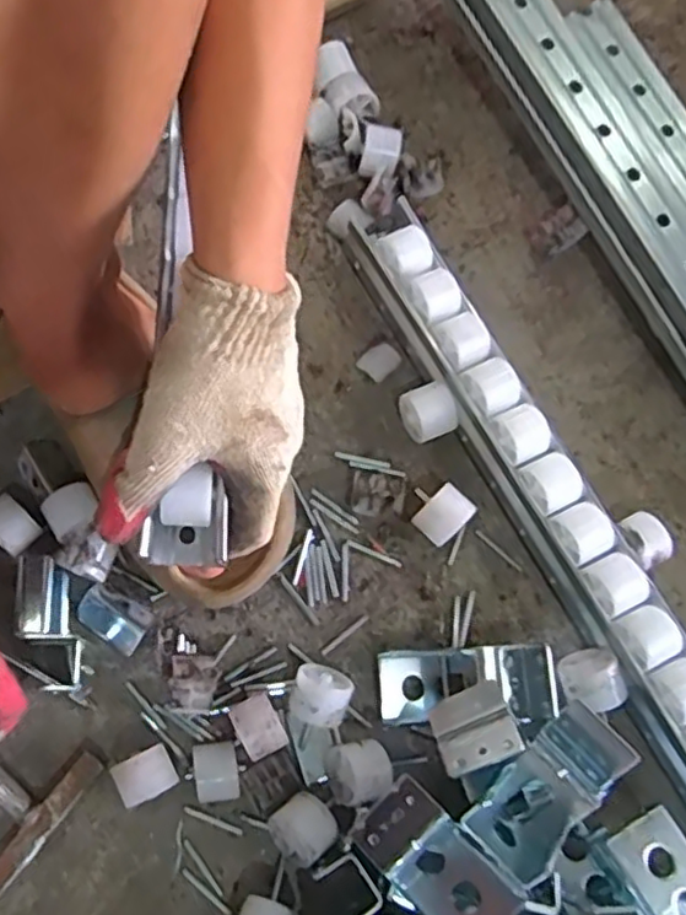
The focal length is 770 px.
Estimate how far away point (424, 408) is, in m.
0.49
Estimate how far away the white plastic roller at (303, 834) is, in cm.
45.1
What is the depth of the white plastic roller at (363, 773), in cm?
46.0
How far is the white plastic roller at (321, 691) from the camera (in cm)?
46.8
